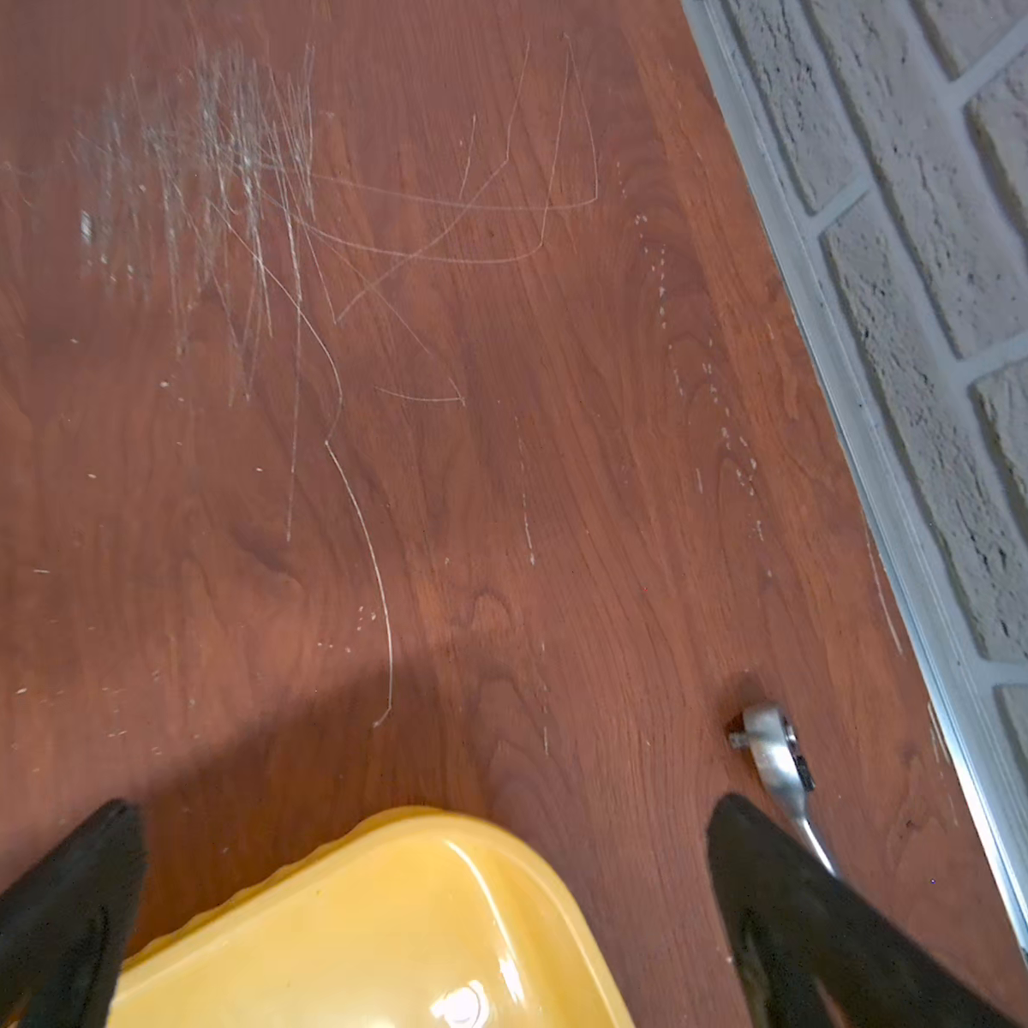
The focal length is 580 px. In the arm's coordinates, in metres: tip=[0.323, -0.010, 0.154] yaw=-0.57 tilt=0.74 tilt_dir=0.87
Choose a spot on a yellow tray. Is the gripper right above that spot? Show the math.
Yellow tray: pixel (424, 923)
Spot straight below the gripper: (387, 740)
Gap right in the picture ≈ 0.016 m
Gap up in the picture ≈ -0.061 m
Picture right, in the arm's axes = (cos(yaw), sin(yaw)) = (cos(-0.57), sin(-0.57)) = (0.842, -0.540)
Picture up, in the arm's axes = (-sin(yaw), cos(yaw)) = (0.540, 0.842)
Move = gap right × picture right + gap up × picture up = 0.016 × (0.842, -0.540) + (-0.061) × (0.540, 0.842) = (-0.019, -0.060) m
New position = tip + move = (0.323, -0.010) + (-0.019, -0.060) = (0.304, -0.070) m
Distance to move = √((-0.019)² + (-0.060)²) = 0.063 m
Lined up (within 0.02 m)? 0.063 ≥ 0.02, so no
